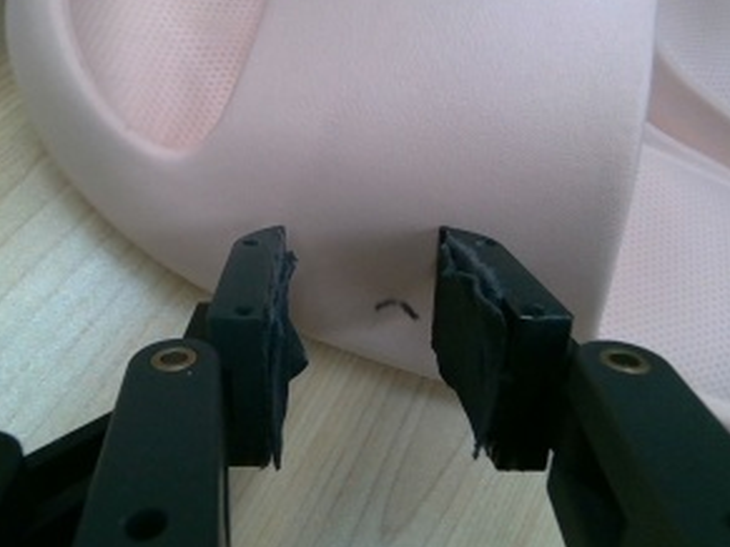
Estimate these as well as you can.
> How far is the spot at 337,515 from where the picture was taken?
About 13.4 cm
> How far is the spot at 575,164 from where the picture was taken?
About 9.6 cm
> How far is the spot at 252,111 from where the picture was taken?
About 9.4 cm
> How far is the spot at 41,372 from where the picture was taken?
About 11.9 cm
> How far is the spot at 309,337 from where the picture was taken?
About 14.3 cm
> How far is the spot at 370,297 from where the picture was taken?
About 11.7 cm
